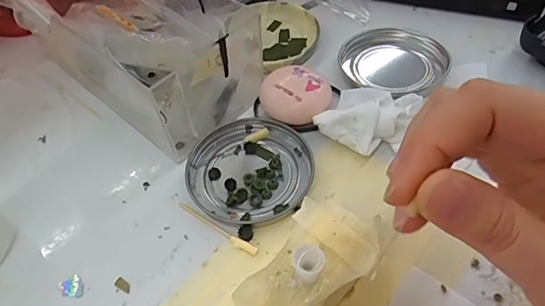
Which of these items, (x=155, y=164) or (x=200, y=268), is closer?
(x=200, y=268)

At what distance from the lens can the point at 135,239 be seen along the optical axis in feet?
0.856

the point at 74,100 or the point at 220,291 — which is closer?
the point at 220,291

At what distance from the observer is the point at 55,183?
0.290m

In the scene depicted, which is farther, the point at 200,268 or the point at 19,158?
the point at 19,158

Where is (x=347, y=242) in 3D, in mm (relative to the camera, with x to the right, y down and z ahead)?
(37, 44, 215)

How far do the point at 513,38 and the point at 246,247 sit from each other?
27.0 cm

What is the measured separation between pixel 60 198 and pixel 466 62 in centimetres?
30.5

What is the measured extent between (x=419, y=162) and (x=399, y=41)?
0.791 feet

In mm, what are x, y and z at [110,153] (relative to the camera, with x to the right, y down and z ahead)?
(-112, 0, 303)

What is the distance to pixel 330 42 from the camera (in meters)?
0.359

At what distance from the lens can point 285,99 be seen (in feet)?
0.965

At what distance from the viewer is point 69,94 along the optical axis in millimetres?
338

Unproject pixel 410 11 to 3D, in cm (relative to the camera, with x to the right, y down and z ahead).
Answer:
(12.0, -12.2, 37.9)

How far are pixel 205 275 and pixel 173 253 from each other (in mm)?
24

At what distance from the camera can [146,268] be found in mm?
250

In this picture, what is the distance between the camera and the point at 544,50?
1.000 ft

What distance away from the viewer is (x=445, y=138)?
0.437 ft

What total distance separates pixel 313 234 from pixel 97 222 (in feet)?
0.447

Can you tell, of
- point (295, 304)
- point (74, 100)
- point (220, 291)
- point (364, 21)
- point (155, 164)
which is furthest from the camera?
point (364, 21)

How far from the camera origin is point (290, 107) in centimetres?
29.3

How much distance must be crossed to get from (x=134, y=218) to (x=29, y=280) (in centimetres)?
6.5

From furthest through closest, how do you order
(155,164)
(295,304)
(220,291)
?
(155,164) → (220,291) → (295,304)
